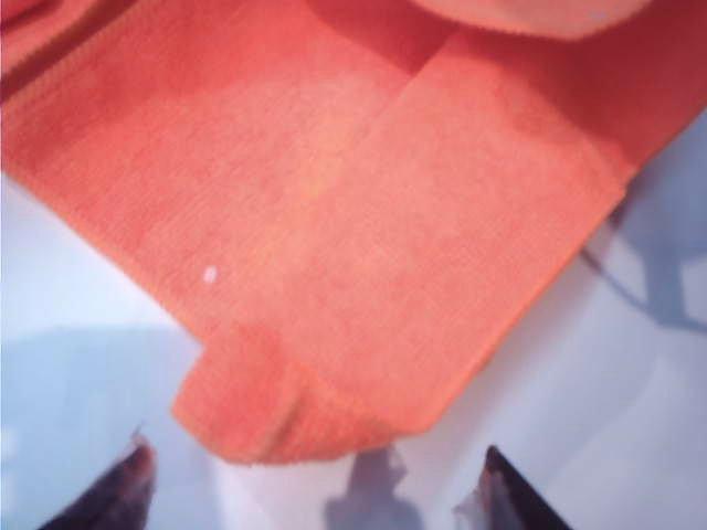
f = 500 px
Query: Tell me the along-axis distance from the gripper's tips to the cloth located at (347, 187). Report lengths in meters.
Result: 0.087 meters.
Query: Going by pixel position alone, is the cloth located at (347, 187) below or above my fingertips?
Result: Above.
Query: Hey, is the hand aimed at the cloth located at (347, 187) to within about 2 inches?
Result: Yes.
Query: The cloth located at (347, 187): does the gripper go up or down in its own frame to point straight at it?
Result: Up.
